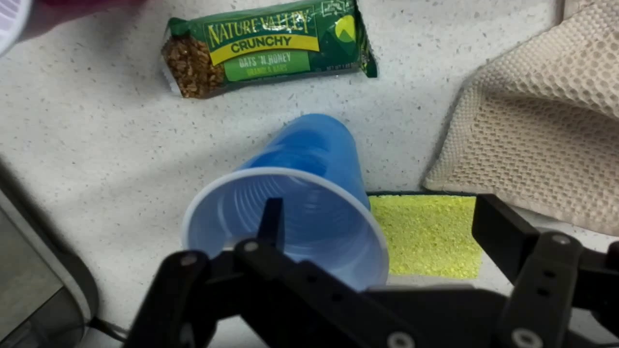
Estimate, in the real 3D scene, the distance from the yellow sponge at (x=430, y=236) to the point at (x=316, y=111). Tell me briefly.
roughly 5.0 inches
Is the gap between the camera and the point at (x=97, y=97) smaller than 20 inches? True or false?
True.
In the actual world, the point at (x=570, y=94) is how far from the point at (x=599, y=65)? Tell me briefly.
roughly 0.8 inches
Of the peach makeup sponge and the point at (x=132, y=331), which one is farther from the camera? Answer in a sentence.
I can't tell, because I don't see any peach makeup sponge.
